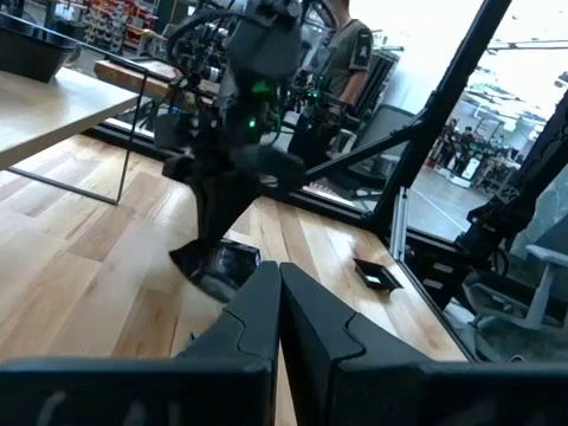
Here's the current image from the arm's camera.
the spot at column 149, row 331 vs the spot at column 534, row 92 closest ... spot at column 149, row 331
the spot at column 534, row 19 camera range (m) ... 3.785
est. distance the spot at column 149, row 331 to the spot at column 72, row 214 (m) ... 0.208
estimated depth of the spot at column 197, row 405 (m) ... 0.035
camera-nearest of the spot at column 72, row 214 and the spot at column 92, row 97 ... spot at column 92, row 97
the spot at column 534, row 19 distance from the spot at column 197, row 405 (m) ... 4.773
